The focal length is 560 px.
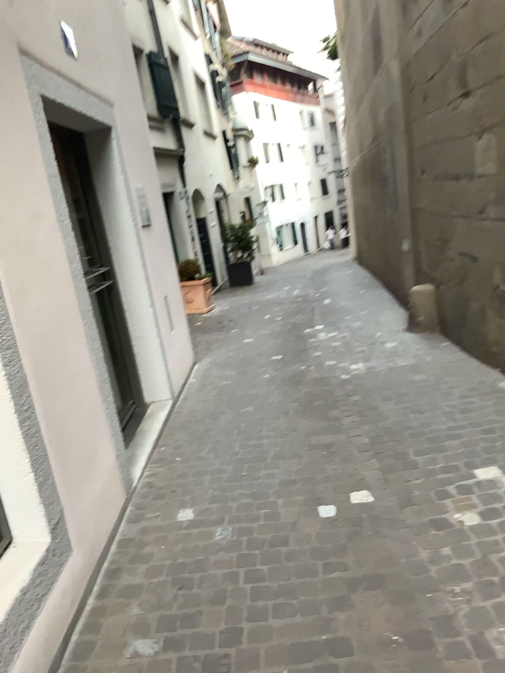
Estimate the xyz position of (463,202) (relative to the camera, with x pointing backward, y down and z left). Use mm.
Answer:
(-4391, -1032, -1636)

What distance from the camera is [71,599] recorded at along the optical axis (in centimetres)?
210

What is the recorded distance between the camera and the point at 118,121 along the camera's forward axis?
163 inches

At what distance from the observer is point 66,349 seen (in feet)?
8.00

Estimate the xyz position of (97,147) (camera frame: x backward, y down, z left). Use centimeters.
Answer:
(-396, -132, 110)

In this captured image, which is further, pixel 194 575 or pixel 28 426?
pixel 194 575

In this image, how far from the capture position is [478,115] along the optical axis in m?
3.91

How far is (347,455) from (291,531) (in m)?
0.80

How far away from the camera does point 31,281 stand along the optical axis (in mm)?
2199

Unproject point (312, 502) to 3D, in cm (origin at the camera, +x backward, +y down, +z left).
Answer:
(-276, 82, -29)

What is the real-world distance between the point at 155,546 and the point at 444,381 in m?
2.47

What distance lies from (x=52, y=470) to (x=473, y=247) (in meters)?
3.45

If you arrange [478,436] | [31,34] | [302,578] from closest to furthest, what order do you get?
[302,578]
[31,34]
[478,436]

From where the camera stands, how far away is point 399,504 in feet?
8.63

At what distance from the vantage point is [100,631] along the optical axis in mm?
2070

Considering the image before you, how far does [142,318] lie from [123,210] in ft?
2.64

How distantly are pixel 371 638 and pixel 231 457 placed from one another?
1.61 metres

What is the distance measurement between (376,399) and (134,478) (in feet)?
5.82

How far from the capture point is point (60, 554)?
2.09 metres

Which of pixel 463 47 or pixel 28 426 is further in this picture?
pixel 463 47

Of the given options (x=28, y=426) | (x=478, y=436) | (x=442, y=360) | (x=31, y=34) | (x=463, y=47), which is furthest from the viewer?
(x=442, y=360)

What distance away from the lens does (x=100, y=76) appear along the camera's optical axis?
148 inches

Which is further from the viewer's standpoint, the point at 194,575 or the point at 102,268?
the point at 102,268
